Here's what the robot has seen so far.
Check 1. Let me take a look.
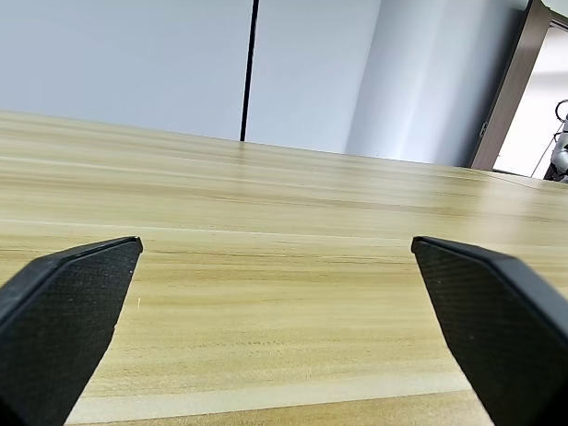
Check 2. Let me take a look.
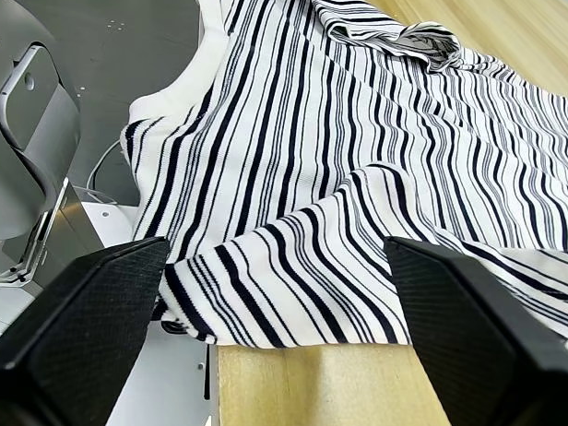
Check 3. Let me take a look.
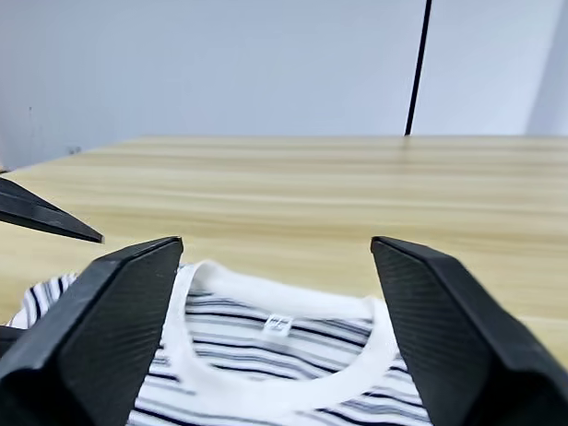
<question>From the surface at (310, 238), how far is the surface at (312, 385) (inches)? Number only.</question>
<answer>7.1</answer>
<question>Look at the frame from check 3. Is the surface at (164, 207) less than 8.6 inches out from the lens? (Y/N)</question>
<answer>N</answer>
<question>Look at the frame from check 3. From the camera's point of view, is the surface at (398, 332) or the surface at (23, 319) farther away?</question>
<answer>surface at (23, 319)</answer>
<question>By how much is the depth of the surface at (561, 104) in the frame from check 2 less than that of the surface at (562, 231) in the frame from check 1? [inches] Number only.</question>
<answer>4.4</answer>
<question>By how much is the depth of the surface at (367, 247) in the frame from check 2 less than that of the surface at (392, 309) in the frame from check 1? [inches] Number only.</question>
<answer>2.0</answer>
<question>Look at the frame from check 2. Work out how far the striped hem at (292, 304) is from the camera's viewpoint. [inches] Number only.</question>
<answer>4.1</answer>
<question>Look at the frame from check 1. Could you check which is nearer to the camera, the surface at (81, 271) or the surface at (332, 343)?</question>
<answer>surface at (81, 271)</answer>
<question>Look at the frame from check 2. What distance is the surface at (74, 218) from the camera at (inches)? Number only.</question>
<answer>11.3</answer>
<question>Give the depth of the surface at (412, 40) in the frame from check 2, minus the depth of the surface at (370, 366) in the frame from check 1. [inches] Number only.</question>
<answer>4.6</answer>
